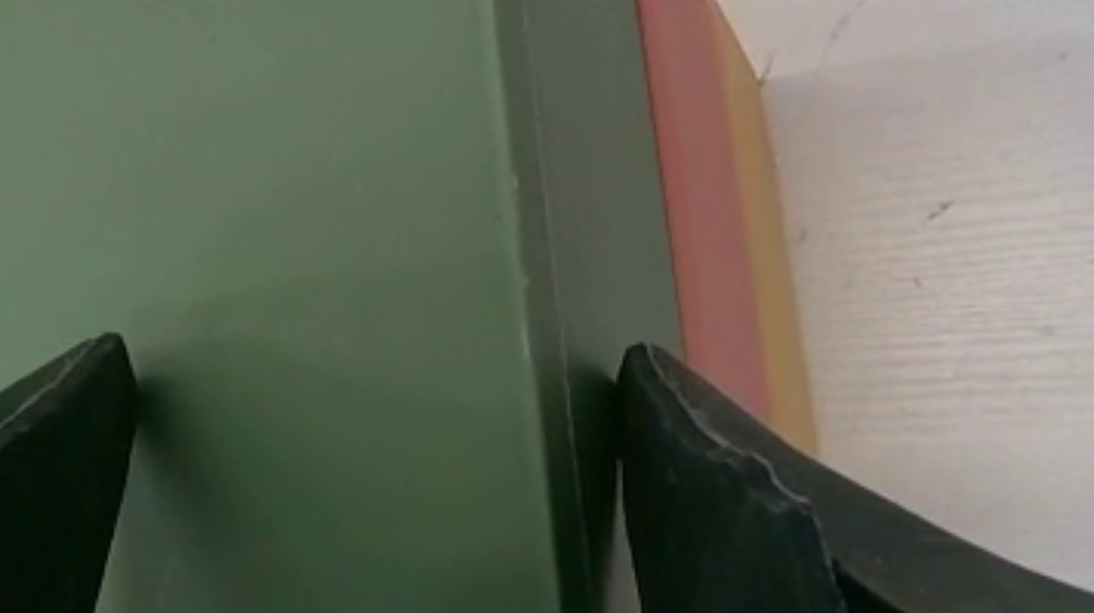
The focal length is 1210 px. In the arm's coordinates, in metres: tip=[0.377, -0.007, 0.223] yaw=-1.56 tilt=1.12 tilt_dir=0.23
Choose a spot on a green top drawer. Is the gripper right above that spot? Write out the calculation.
Green top drawer: pixel (223, 50)
Going straight down, the gripper lands at: (375, 371)
Offset right in the image ≈ -0.014 m
Offset up in the image ≈ 0.038 m
Image right, in the arm's axes = (cos(yaw), sin(yaw)) = (cos(-1.56), sin(-1.56)) = (0.011, -1.000)
Image up, in the arm's axes = (-sin(yaw), cos(yaw)) = (1.000, 0.011)
Move = offset right × image right + offset up × image up = -0.014 × (0.011, -1.000) + 0.038 × (1.000, 0.011) = (0.038, 0.014) m
Goal = tip + move = (0.377, -0.007) + (0.038, 0.014) = (0.415, 0.007) m
Distance to move = √(0.038² + 0.014²) = 0.040 m
Lined up (within 0.02 m)? 0.040 ≥ 0.02, so no
